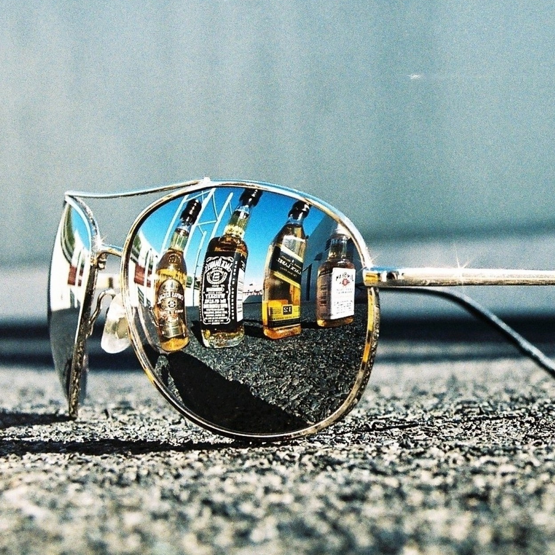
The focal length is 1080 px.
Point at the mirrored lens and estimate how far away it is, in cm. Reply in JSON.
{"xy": [250, 309], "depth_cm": 21.2}
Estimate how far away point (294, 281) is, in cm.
20.8
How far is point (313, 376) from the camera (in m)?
0.210
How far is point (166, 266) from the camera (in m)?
0.221
